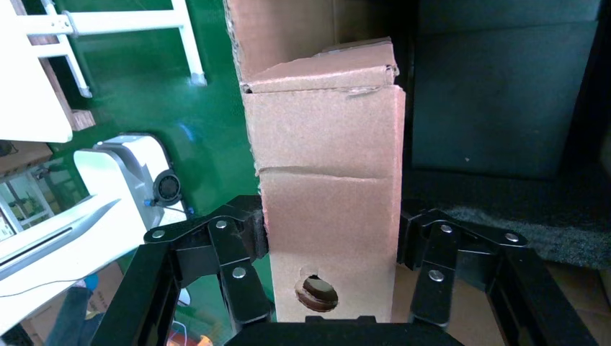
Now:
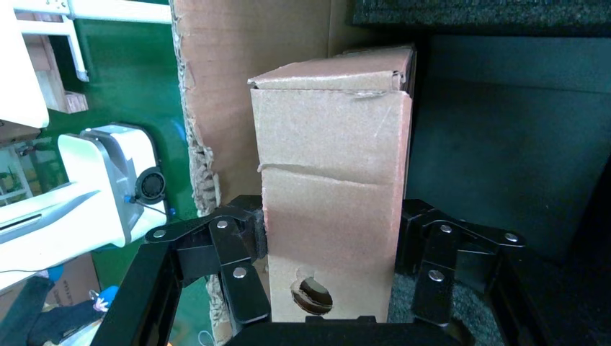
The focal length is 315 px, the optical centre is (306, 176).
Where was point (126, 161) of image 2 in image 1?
[141, 167]
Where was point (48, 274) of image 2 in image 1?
[85, 283]
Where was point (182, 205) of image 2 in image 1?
[199, 203]
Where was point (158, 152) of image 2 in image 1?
[170, 155]
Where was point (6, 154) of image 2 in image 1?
[24, 179]
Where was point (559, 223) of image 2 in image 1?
[548, 142]
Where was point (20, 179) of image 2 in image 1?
[40, 201]
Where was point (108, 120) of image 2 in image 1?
[116, 132]
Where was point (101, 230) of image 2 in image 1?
[127, 236]
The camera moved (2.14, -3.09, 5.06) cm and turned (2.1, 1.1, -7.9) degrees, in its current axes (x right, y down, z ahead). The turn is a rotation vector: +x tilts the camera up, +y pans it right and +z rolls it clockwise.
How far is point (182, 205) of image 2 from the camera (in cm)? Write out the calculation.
Same point in image 1: (199, 203)
Lens distortion: small
Corrected for the turn = (199, 203) rotated by (-2.1, -1.1, 7.9) degrees = (188, 199)
Disparity in x = 188 - 182 = 6 px, too small to triangulate
Depth by eye ≈ 185.2 cm
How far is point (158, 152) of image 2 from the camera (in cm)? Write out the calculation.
Same point in image 1: (170, 155)
Lens distortion: small
Corrected for the turn = (170, 155) rotated by (-2.1, -1.1, 7.9) degrees = (167, 147)
Disparity in x = 167 - 158 = 9 px, too small to triangulate
Depth by eye ≈ 176.0 cm
